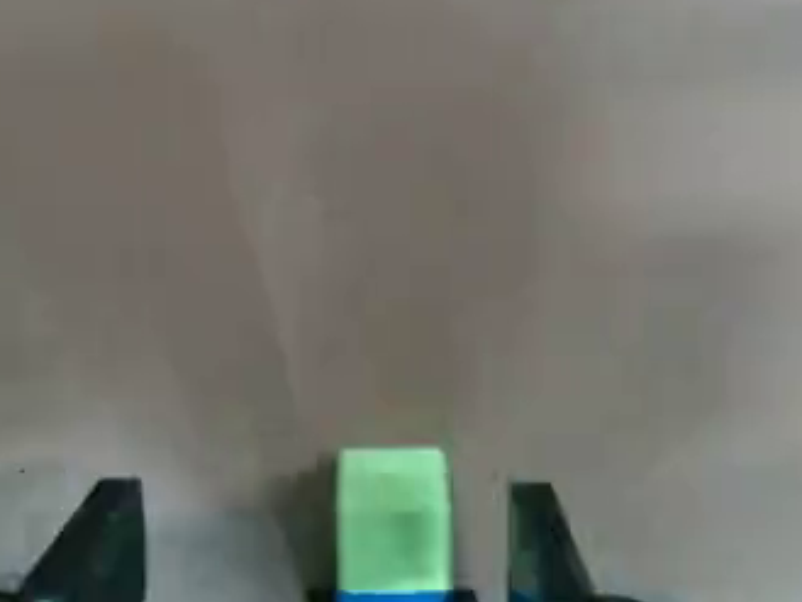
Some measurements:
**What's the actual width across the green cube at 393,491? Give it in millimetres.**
Around 19 millimetres.

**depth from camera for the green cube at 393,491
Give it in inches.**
Around 6.4 inches.

